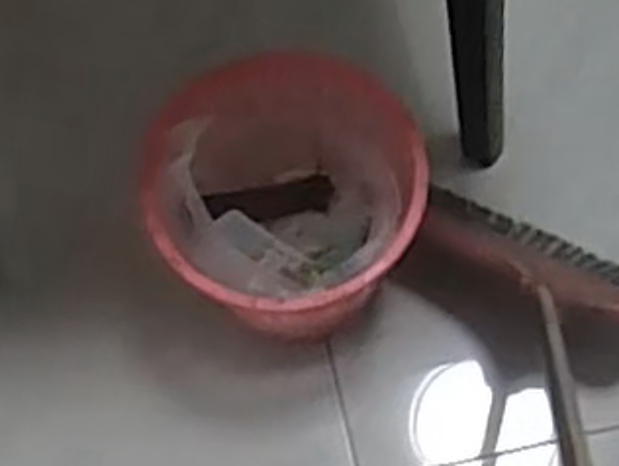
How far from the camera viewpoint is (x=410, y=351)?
1.433 meters

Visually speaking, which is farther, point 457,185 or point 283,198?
point 457,185

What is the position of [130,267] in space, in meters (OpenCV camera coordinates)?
(-0.227, 0.043, 1.484)

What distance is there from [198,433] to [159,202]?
346 mm

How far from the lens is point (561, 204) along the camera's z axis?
1.596 m

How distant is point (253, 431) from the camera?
1.403 m

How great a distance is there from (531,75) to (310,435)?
0.591 meters

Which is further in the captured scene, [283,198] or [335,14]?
[335,14]

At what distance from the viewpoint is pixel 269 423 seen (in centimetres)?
140.5

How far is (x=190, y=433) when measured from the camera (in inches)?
55.79

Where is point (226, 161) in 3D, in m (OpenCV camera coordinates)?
(-0.097, -0.083, 1.373)

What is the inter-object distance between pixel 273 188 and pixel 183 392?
27.6 centimetres

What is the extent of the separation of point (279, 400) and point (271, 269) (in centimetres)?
18.5

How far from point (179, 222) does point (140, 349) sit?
0.300m

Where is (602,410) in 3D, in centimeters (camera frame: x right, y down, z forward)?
(36.0, 21.8, 144.3)

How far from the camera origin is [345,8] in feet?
5.328

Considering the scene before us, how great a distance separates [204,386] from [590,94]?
2.131 feet

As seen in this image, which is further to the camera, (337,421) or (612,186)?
(612,186)

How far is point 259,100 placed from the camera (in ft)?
4.346

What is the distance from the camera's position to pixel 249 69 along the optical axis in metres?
1.301

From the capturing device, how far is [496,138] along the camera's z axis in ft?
4.913
